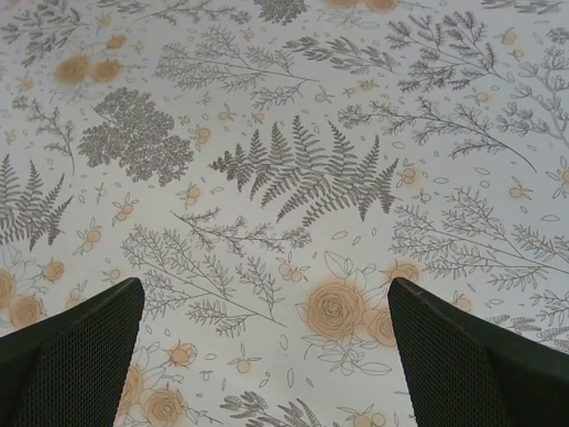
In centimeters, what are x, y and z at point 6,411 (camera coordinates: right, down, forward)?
(-4.7, 3.4, 7.0)

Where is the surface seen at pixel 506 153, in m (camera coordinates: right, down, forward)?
(0.173, -0.046, 0.343)

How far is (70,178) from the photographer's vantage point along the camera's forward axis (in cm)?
39.2

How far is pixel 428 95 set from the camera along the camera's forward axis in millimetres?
374

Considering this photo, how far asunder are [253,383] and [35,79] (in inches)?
15.27

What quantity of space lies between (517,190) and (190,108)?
0.285m

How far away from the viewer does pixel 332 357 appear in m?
0.299

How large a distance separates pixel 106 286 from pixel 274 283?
13.9 centimetres

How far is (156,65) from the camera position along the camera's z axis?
43.4 cm

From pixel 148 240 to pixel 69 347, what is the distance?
0.271 metres

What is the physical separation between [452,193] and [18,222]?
1.228ft

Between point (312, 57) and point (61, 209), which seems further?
point (312, 57)

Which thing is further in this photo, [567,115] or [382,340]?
[567,115]

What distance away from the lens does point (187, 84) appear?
16.46 inches

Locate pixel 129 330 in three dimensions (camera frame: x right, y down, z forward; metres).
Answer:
(-0.048, 0.036, 0.131)

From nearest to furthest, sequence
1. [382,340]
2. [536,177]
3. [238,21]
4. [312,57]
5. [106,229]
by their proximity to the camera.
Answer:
[382,340] < [536,177] < [106,229] < [312,57] < [238,21]

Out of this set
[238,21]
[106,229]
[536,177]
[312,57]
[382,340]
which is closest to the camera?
[382,340]

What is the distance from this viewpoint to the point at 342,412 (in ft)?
0.930

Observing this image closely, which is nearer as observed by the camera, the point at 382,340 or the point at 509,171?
the point at 382,340

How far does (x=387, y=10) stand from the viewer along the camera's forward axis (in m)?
0.419

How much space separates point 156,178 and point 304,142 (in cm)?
13.3

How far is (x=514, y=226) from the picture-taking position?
31.9 cm

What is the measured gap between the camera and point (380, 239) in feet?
1.080
